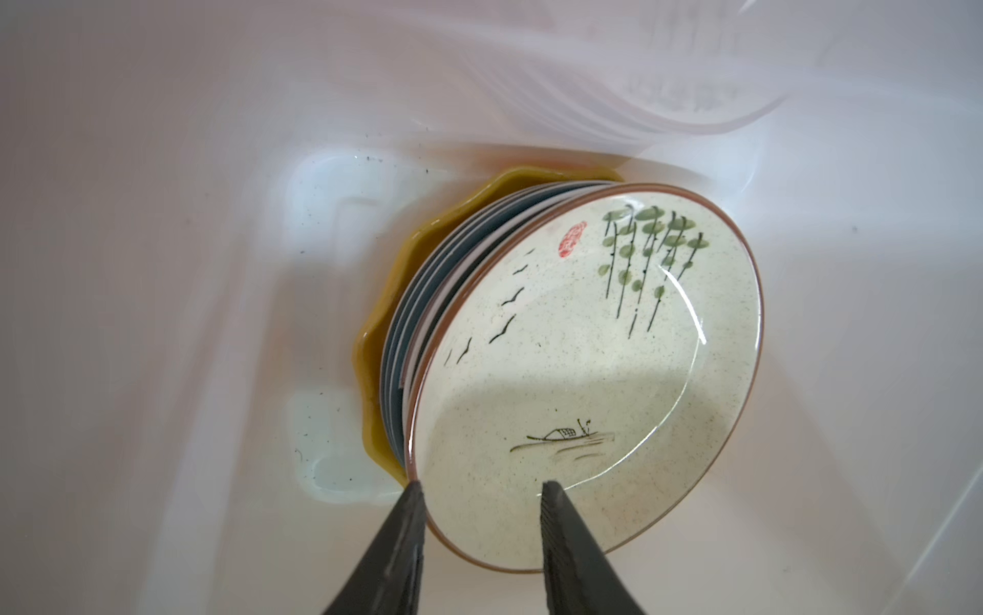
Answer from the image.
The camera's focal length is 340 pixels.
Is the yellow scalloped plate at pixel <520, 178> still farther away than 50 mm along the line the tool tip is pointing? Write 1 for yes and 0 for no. 1
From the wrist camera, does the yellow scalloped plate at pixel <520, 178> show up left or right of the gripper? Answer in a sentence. To bring the tool in line with the yellow scalloped plate at pixel <520, 178>, nudge it right.
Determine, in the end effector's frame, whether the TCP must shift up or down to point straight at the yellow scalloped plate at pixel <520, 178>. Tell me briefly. It's up in the gripper's frame.
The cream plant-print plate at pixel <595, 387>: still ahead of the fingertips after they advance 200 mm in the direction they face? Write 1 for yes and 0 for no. 0
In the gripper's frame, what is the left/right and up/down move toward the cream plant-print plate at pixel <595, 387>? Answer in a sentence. It's 56 mm to the right and 27 mm down in the gripper's frame.
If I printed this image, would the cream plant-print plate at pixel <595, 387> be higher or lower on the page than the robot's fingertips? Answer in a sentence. In the image, the cream plant-print plate at pixel <595, 387> appears higher than the robot's fingertips.
